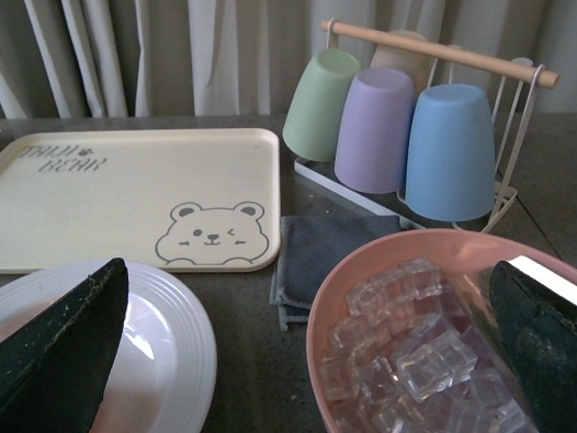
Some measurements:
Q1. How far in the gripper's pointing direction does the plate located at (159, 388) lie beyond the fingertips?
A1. 4.5 inches

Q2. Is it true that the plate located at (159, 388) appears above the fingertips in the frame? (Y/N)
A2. N

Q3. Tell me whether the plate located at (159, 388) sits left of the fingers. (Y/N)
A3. Y

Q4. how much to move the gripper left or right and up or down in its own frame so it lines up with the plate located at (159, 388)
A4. left 3.5 inches, then down 8.5 inches

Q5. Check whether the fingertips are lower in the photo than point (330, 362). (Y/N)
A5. N

